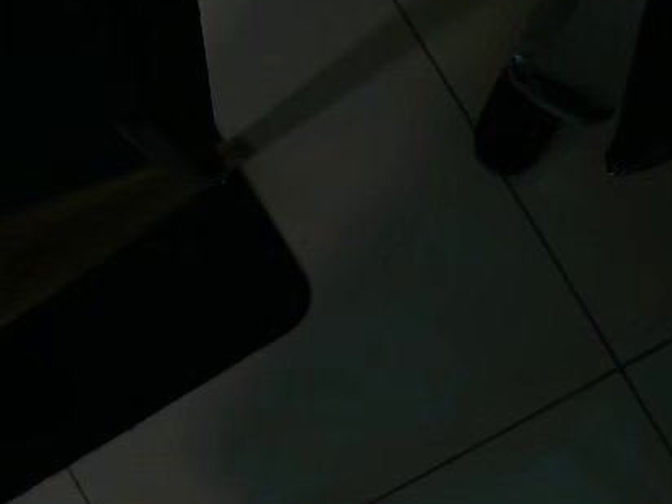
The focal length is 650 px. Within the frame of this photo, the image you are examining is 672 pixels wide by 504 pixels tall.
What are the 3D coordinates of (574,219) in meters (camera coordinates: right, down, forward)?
(0.235, -0.032, 0.623)

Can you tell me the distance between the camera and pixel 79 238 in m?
0.37

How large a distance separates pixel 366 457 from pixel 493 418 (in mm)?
141

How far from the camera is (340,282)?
0.68 m

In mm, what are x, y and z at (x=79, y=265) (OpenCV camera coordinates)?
(-144, 7, 367)

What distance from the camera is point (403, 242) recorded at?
0.66 metres

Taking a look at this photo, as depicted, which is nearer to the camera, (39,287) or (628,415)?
(39,287)

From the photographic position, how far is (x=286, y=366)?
694 millimetres

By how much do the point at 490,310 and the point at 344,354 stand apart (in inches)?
6.22

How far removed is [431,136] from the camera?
64.7 centimetres

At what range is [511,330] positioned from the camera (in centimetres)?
64.2

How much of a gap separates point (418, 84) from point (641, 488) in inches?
18.19

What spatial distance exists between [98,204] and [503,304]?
1.325 ft

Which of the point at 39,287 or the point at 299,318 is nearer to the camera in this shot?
the point at 39,287

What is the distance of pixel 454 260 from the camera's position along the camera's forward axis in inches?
25.58

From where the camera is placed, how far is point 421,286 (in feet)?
2.16

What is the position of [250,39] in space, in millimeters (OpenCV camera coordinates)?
(-88, -221, 674)

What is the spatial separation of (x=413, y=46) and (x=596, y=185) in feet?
0.75

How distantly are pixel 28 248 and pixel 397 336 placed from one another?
0.41 meters

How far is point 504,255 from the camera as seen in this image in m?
0.64
